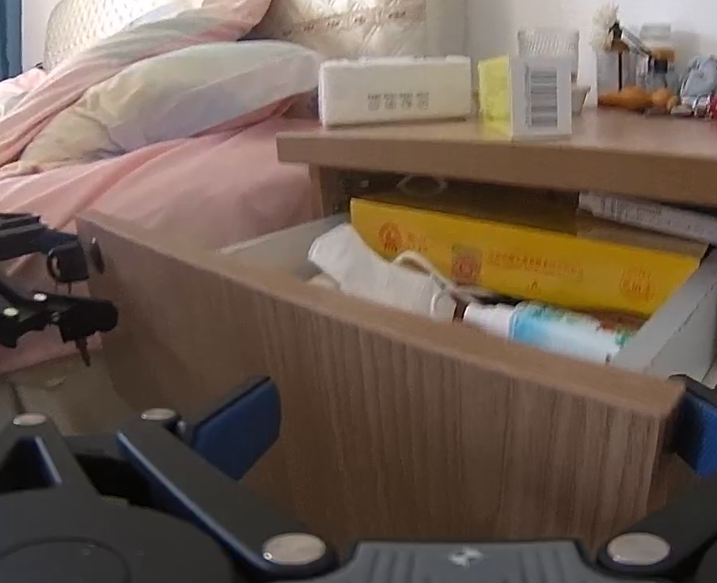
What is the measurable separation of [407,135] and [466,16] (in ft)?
1.76

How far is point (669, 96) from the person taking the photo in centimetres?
53.9

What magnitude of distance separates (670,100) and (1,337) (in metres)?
0.62

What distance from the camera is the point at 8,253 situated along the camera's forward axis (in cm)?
35.7

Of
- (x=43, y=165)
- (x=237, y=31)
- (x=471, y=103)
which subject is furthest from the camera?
(x=237, y=31)

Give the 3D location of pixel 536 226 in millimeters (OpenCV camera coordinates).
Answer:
(118, -43, 378)

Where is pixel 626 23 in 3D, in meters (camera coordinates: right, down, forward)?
(0.339, -0.349, 0.650)

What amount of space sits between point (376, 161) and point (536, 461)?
325 millimetres

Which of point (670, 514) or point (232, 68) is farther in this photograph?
point (232, 68)

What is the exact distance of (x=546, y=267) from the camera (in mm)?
372

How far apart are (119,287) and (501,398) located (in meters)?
0.27

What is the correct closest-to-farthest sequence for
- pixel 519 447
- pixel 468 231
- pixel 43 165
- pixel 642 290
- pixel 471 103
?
pixel 519 447
pixel 642 290
pixel 468 231
pixel 471 103
pixel 43 165

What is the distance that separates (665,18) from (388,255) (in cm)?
49.9

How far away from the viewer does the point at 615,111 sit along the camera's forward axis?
1.890ft

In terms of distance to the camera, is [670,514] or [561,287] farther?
[561,287]

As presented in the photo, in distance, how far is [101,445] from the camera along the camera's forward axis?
0.09 meters

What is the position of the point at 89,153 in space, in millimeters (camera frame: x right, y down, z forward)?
(-303, -142, 590)

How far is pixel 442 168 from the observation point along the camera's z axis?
1.222 feet

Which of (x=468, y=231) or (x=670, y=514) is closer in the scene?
(x=670, y=514)

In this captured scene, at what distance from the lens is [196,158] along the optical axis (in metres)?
0.58

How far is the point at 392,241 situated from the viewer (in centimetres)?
45.0

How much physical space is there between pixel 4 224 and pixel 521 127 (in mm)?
360

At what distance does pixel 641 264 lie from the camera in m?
0.33
